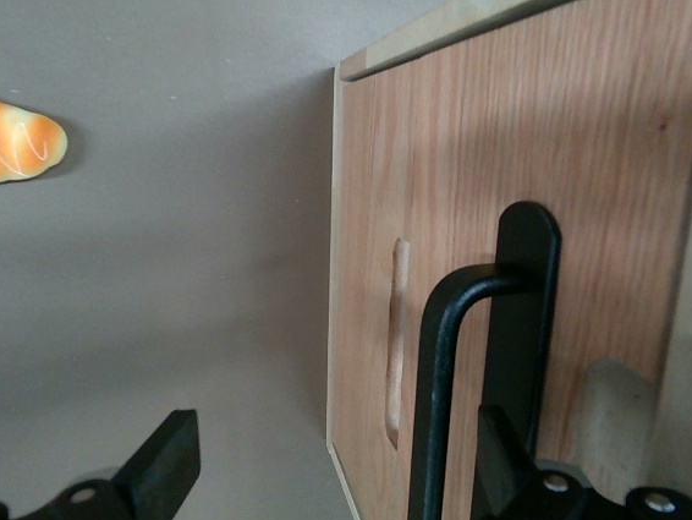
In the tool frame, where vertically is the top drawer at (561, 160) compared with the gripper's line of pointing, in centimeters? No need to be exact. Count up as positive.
+8
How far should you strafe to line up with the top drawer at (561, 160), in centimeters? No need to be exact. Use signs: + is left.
-7
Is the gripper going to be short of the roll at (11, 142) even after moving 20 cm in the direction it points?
No
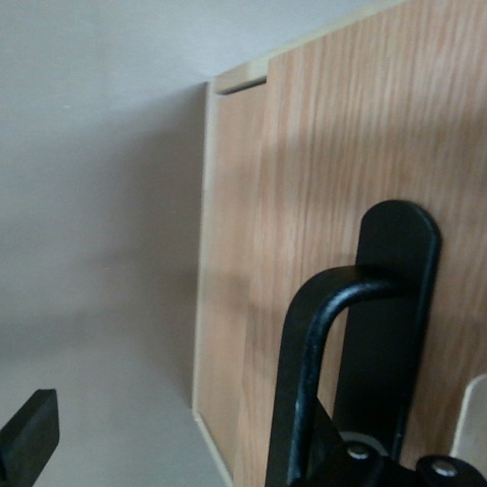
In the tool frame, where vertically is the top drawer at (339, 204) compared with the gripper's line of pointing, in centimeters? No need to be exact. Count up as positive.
+7
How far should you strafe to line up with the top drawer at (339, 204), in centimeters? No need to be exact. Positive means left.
-7
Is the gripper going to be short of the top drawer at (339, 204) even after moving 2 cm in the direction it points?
No
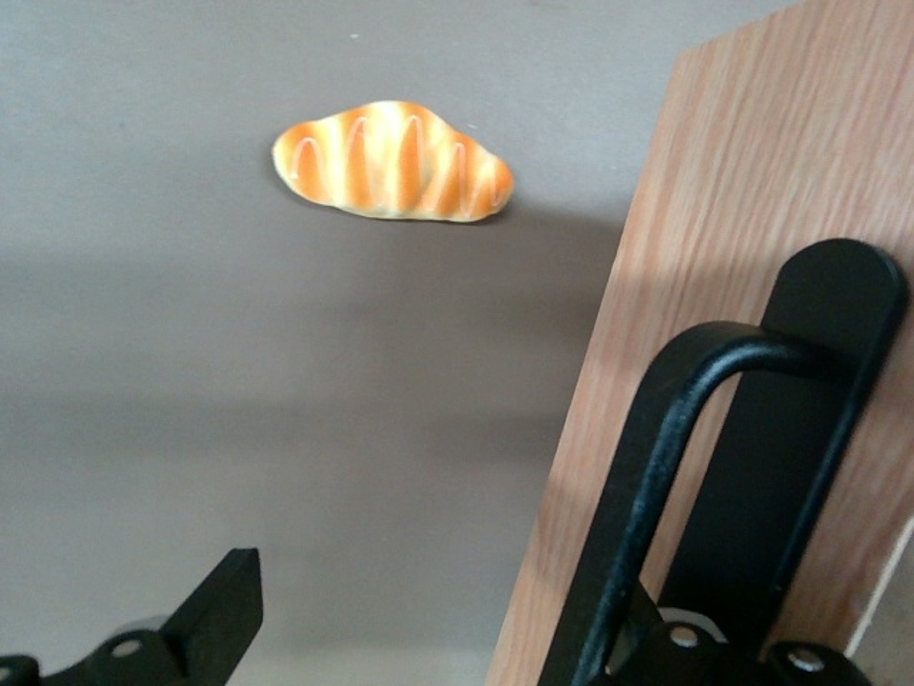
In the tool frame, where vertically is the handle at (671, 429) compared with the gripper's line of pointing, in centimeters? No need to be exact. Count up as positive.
+5
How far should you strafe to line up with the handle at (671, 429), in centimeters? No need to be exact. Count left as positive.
-5
